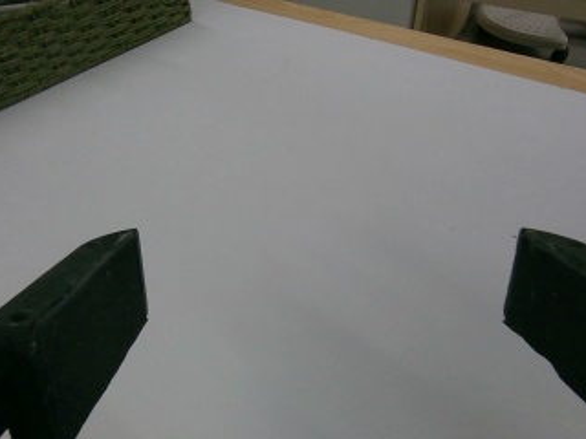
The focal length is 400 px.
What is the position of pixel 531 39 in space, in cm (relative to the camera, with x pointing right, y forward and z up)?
(91.6, 152.6, 69.2)

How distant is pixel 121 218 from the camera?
0.269 metres

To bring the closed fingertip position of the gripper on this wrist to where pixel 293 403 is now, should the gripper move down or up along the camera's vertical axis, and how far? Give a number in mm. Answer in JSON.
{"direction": "down", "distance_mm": 76}

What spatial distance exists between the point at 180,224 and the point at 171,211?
0.049ft

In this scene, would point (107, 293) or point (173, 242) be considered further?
point (173, 242)

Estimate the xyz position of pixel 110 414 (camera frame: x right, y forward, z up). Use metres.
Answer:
(-0.084, 0.181, -0.090)

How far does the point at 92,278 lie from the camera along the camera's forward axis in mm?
70

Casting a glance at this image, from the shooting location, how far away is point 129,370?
0.195 metres

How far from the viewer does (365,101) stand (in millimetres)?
358

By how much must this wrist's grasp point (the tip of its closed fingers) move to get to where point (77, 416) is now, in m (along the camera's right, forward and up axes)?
(-0.044, -0.046, -0.025)

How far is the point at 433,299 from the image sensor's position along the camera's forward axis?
218mm

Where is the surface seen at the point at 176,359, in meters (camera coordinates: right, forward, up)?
(-0.059, 0.199, -0.071)

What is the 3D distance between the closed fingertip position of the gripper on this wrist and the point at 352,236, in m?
0.141

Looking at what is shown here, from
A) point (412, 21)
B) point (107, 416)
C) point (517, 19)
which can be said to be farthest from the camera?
point (517, 19)

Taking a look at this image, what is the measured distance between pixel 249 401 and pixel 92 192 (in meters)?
0.194

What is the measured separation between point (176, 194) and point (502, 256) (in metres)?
0.216

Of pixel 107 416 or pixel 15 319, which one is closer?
pixel 15 319

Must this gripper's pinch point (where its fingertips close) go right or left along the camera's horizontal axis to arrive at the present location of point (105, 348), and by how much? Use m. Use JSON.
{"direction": "left", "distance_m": 0.043}

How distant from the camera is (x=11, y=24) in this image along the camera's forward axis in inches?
14.02

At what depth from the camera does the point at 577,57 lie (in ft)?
5.117

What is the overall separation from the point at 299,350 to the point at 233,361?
0.109 ft

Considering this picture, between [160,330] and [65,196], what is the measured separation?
0.471ft

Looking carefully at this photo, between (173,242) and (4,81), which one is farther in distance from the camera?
(4,81)

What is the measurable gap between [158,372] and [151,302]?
4.2cm

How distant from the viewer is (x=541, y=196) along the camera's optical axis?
0.269m

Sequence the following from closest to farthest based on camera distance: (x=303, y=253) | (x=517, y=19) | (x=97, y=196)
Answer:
1. (x=303, y=253)
2. (x=97, y=196)
3. (x=517, y=19)

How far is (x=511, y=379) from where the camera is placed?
0.187 metres
